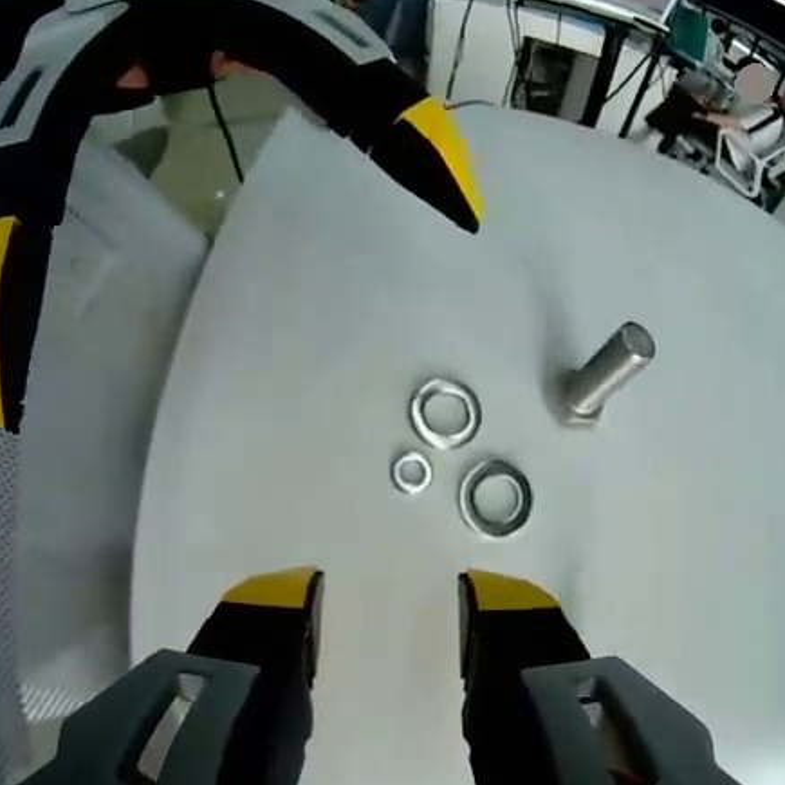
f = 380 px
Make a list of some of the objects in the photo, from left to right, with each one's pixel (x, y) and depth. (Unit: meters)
metal washer: [439, 441]; 0.177 m
metal washer: [489, 468]; 0.172 m
silver metal bolt: [630, 349]; 0.122 m

